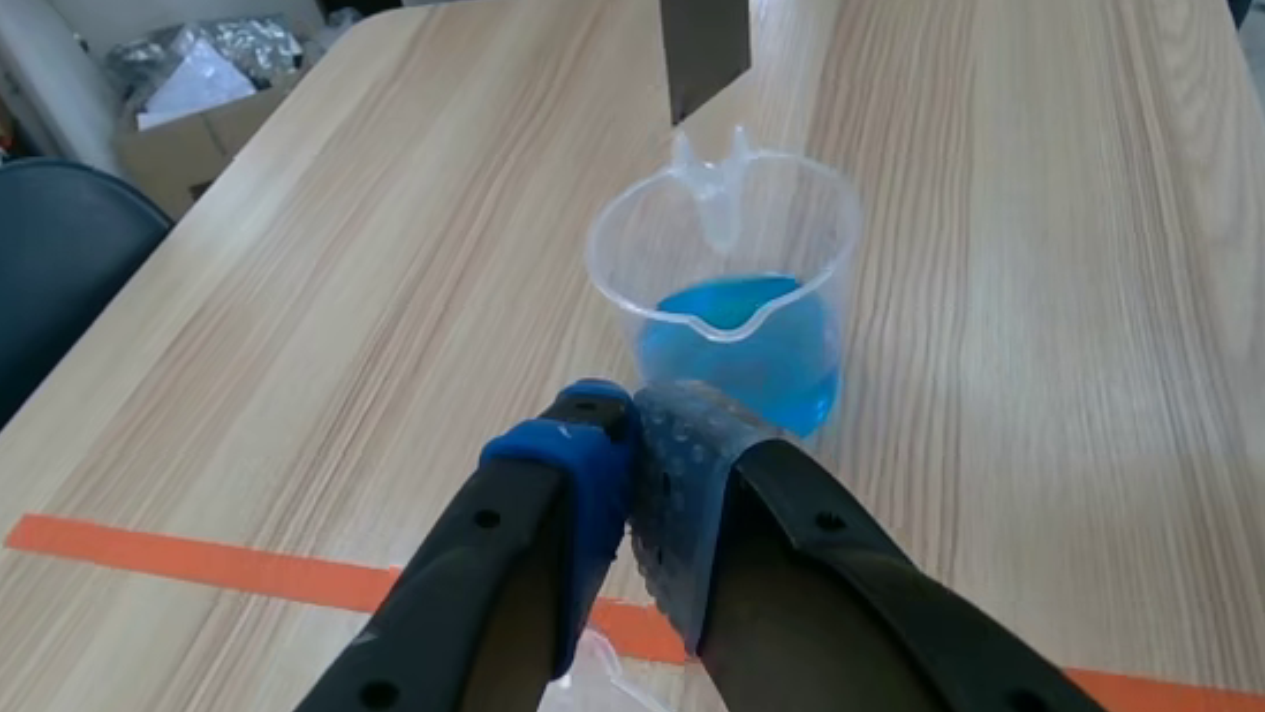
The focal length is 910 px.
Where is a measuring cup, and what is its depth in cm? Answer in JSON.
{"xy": [724, 256], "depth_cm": 36.7}
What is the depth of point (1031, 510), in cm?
30.4
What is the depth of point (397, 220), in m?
0.533
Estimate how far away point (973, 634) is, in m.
0.063
